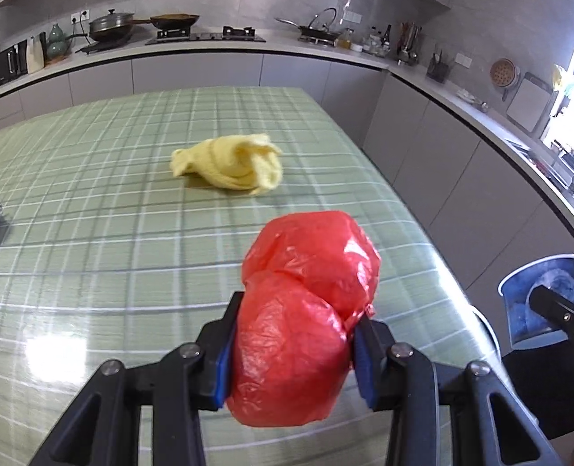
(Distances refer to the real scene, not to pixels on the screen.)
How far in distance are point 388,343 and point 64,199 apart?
313 millimetres

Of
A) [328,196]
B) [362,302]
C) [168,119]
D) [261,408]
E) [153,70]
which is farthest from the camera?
[153,70]

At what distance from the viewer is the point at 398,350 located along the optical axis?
0.249 feet

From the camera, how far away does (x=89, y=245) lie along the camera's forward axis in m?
0.189

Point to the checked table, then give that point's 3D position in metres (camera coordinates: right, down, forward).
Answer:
[79,265], at (-0.170, 0.027, 0.174)

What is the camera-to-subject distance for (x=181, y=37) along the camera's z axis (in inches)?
46.73

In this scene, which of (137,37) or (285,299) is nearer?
(285,299)

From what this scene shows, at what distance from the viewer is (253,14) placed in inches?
56.24

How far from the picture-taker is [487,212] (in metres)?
0.997

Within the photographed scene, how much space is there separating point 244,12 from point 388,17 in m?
1.133

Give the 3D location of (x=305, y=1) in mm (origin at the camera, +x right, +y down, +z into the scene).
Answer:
(120, -1648, 1412)

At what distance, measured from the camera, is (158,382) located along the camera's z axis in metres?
0.061

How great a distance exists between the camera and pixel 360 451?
0.391ft

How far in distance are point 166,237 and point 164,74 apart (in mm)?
1418

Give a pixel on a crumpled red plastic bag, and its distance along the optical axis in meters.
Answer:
(301, 327), 0.086 meters

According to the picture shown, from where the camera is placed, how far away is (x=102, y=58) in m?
0.995

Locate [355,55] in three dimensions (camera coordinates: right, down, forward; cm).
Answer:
(44.4, -117.1, 147.3)

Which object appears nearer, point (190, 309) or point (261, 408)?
point (261, 408)

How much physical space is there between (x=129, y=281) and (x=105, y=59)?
1547 mm

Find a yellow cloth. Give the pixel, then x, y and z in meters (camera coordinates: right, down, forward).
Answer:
(230,165), at (-0.051, -0.061, 0.237)
